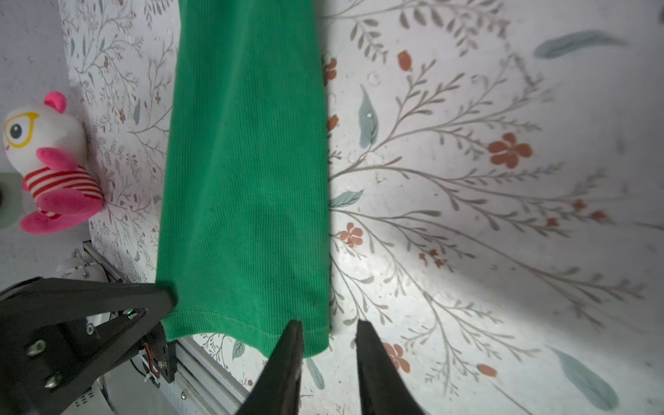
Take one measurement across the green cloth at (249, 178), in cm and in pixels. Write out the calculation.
Actual size ~ 11.1 cm
Edge pixels: (165, 178), (326, 178)
Size in pixels = 326 - 165 = 161 px
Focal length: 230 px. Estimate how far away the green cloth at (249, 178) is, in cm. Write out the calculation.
Distance from the camera = focal length * actual size / size in pixels = 230 * 11.1 / 161 = 15.9 cm
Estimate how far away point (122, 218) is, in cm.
36.5
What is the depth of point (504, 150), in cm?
10.0
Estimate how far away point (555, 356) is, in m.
0.10
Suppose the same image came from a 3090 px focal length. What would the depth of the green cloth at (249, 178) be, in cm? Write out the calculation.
Distance from the camera = focal length * actual size / size in pixels = 3090 * 11.1 / 161 = 213.0 cm
